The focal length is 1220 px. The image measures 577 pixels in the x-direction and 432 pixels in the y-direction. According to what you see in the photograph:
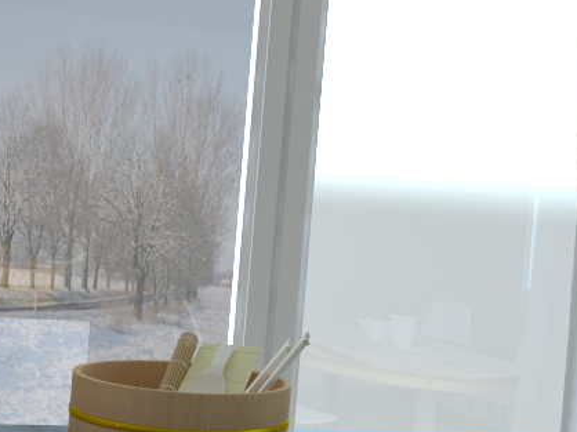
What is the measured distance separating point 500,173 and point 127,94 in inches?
47.1

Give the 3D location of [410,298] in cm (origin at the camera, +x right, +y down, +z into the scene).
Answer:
(37, 25, 373)

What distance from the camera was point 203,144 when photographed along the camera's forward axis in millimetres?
3506

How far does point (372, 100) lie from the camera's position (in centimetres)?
367

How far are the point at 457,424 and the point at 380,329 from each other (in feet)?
1.33

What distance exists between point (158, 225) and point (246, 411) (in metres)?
1.57

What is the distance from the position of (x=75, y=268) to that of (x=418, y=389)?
112 centimetres

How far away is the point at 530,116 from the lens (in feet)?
12.6

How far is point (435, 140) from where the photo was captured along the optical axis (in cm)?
374

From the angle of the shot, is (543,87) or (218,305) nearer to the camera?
(218,305)

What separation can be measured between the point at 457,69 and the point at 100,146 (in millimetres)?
1131

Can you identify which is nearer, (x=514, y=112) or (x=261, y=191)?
(x=261, y=191)

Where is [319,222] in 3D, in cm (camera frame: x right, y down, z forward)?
(9, 2, 363)

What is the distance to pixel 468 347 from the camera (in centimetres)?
380

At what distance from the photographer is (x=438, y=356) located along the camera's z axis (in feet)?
12.4

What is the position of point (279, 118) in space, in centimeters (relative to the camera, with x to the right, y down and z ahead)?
(-3, -28, 354)

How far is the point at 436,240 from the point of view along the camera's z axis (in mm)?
3753

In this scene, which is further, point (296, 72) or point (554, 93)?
point (554, 93)

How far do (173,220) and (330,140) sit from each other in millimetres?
533

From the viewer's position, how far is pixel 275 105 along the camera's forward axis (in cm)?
354

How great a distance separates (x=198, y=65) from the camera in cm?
349
